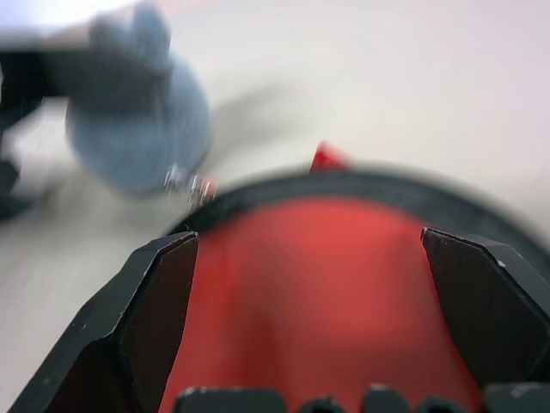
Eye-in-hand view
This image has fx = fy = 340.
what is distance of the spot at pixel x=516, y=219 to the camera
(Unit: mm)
~123 mm.
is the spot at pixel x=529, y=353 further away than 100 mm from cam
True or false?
False.
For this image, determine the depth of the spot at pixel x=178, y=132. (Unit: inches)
~6.7 in.
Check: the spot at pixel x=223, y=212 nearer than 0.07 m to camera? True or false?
False.
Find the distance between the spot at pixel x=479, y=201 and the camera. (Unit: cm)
~13.2 cm.
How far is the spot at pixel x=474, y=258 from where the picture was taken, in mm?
~77 mm.
